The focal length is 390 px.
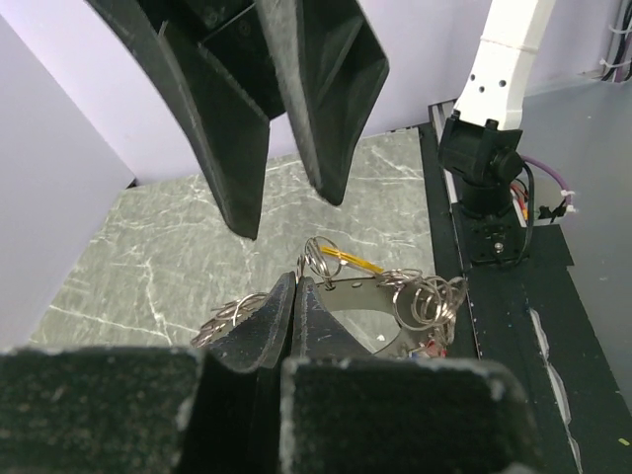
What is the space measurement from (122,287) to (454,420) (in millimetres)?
758

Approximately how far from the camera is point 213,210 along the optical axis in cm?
76.1

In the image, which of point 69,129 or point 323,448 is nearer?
point 323,448

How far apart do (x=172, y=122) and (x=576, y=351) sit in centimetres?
81.5

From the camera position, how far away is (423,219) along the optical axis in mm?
577

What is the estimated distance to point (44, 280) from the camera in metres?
0.732

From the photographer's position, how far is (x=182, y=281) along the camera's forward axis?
654 mm

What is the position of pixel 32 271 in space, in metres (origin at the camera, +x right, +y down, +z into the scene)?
(-0.526, 0.059, 0.711)

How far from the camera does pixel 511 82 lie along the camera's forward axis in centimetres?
39.6

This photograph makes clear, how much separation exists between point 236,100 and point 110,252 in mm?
720

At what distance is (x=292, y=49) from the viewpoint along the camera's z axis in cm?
12.5

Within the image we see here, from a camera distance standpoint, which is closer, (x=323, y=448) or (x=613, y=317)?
(x=323, y=448)

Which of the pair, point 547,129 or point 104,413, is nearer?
point 104,413

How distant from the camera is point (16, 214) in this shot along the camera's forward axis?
69.1cm

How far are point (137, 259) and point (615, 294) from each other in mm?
739

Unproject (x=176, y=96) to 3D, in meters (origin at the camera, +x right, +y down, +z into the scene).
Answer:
(-0.054, -0.056, 0.150)

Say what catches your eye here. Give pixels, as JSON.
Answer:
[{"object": "keyring", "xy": [420, 297]}]

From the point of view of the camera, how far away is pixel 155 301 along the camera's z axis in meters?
0.644
